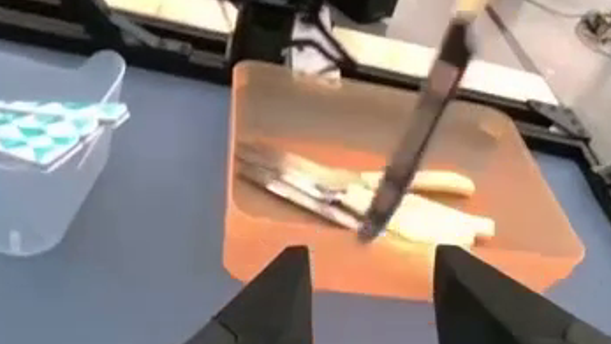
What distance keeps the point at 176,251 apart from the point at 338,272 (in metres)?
0.11

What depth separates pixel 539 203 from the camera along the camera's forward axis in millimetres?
446

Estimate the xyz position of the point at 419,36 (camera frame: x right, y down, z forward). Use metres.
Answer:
(0.587, -0.694, 2.936)

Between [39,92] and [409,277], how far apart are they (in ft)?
0.97

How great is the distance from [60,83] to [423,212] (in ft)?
0.96

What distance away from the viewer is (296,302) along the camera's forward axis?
8.3 centimetres

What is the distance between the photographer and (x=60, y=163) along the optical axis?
0.30m

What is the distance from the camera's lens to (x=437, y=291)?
0.320 feet

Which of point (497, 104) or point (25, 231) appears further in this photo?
point (497, 104)

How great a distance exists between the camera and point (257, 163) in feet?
1.55

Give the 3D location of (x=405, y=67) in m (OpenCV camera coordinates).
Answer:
(0.116, -0.120, 0.664)

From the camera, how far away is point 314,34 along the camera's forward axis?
0.57 metres

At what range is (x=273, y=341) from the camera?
6.9 centimetres

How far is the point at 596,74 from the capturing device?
325.5 cm

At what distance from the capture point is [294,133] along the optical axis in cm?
50.6

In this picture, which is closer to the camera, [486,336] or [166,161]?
[486,336]

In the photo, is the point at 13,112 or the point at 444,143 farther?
the point at 444,143

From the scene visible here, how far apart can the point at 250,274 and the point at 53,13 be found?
0.35 metres

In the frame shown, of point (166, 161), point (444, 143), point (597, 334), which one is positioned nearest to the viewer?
point (597, 334)

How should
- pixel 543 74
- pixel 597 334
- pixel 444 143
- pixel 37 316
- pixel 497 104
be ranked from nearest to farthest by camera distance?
pixel 597 334, pixel 37 316, pixel 444 143, pixel 497 104, pixel 543 74

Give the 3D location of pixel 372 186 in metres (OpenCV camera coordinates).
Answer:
(0.056, 0.012, 0.480)

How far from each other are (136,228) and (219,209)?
6.4cm

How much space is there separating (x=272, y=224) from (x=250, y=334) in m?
0.27
